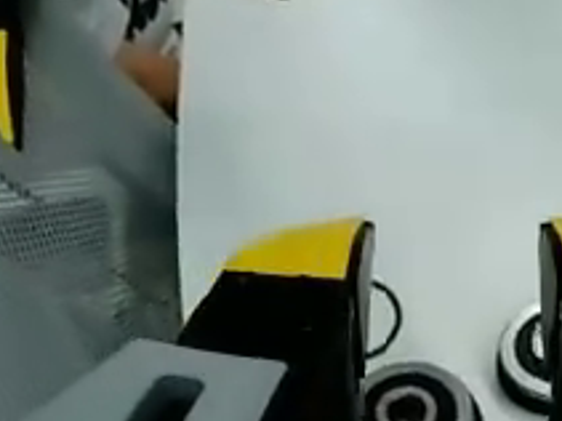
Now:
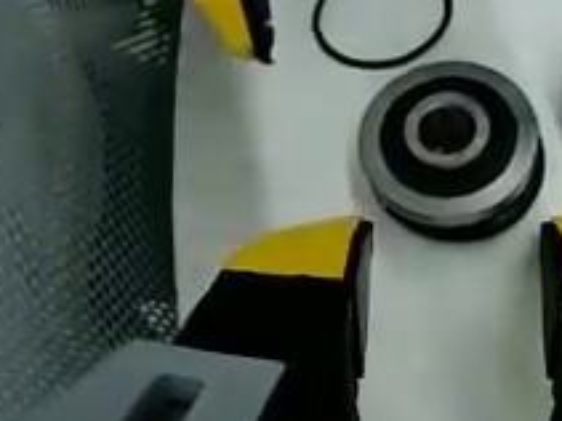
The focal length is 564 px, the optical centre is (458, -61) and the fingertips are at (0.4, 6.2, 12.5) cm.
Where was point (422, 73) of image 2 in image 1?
[383, 372]
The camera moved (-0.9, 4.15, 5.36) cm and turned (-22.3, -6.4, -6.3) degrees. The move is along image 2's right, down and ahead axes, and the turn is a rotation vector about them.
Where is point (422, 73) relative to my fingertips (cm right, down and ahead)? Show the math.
Same point in image 1: (383, 372)
Lens distortion: too large to triangulate
Estimated depth: about 13.5 cm
Right of the camera = (x - centre x) * depth / focal length = (422 - 458) * 13.5 / 564 = -0.9 cm
Down from the camera = (y - centre y) * depth / focal length = (73 - (-61)) * 13.5 / 564 = 3.2 cm
Offset = (right, down, depth) - fingertips = (-0.9, 3.2, 13.5) - (0.4, 6.2, 12.5) = (-1.3, -3.0, 1.0) cm
Between the fingers? no
